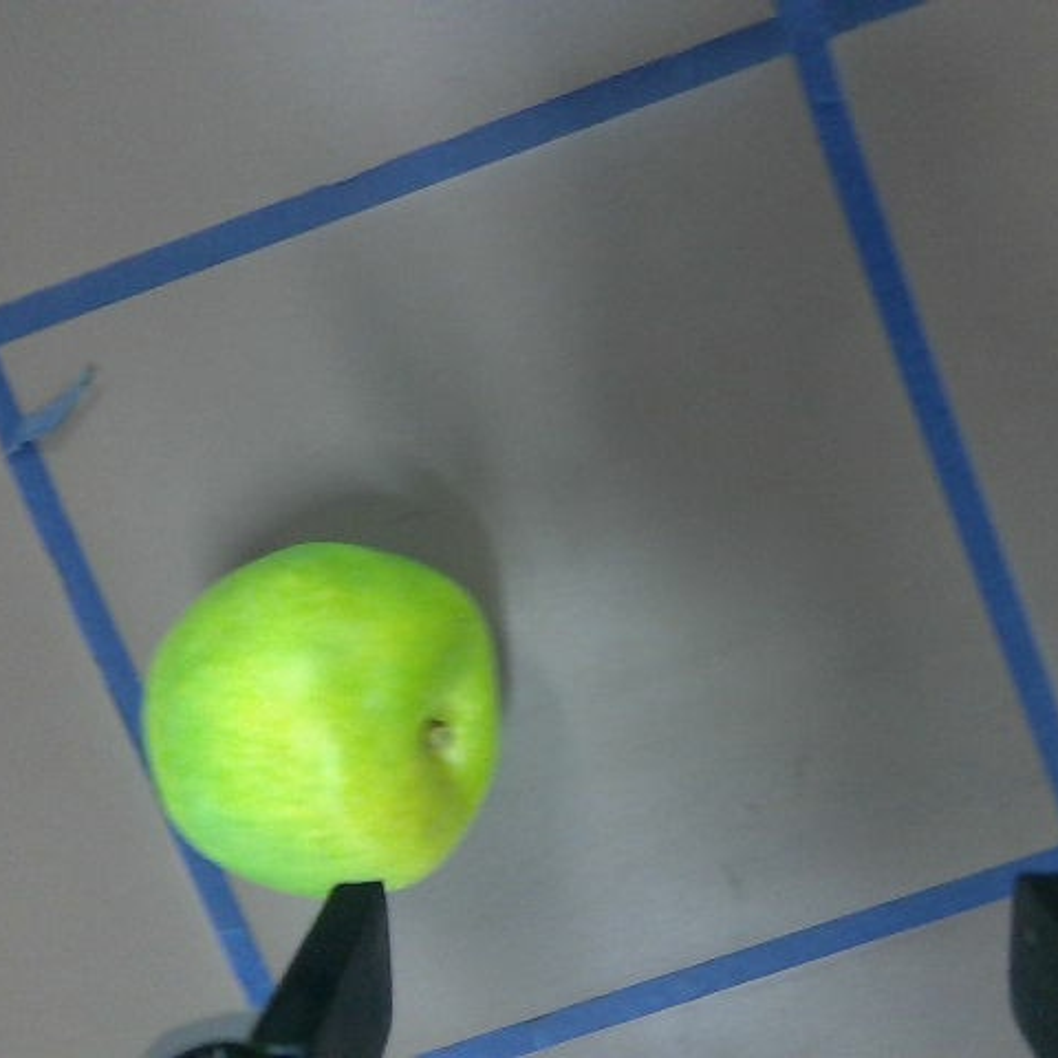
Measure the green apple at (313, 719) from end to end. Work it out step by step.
Real span ~ 8.1 cm
Endpoints: (144, 719), (497, 719)
Apparent span = 497 - 144 = 353 px
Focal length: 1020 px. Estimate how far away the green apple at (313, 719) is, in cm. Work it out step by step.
Distance = focal length * real span / apparent span = 1020 * 8.1 / 353 = 23.4 cm
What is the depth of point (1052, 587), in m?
0.279
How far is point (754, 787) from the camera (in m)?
0.286
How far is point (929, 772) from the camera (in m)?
0.286
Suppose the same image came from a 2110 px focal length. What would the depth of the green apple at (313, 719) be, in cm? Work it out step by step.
Distance = focal length * real span / apparent span = 2110 * 8.1 / 353 = 48.4 cm
